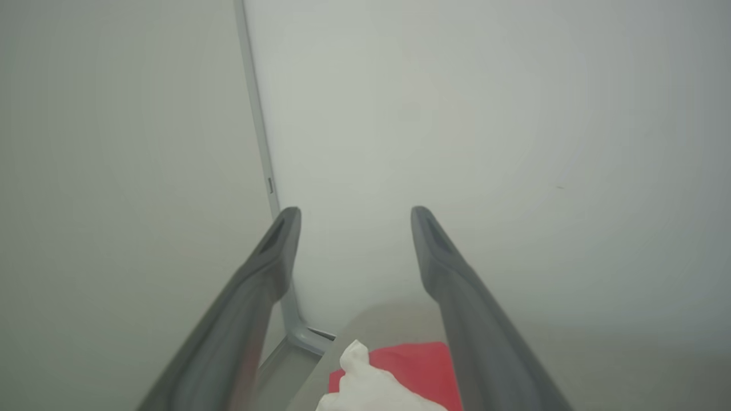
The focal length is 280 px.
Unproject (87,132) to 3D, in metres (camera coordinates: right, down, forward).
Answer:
(-0.391, -0.092, 0.381)

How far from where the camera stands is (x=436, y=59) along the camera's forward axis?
47.8cm

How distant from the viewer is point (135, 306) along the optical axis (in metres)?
0.456

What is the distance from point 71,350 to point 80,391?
0.234 ft

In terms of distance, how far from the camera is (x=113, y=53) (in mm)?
397

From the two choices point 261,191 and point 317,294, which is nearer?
point 261,191

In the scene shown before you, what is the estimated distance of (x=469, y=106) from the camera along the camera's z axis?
0.477 meters

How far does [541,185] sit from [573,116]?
11.5 cm

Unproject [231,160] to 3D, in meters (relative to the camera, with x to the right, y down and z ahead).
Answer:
(-0.283, -0.078, 0.597)

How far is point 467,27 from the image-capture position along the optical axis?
0.445m

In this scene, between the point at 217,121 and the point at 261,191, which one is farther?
the point at 261,191

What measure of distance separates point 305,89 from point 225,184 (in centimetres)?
26.5

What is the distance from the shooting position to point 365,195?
0.617 meters

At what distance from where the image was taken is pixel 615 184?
41.5cm

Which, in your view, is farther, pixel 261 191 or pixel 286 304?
pixel 286 304

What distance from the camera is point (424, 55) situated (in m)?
0.484

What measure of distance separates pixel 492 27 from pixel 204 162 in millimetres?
562
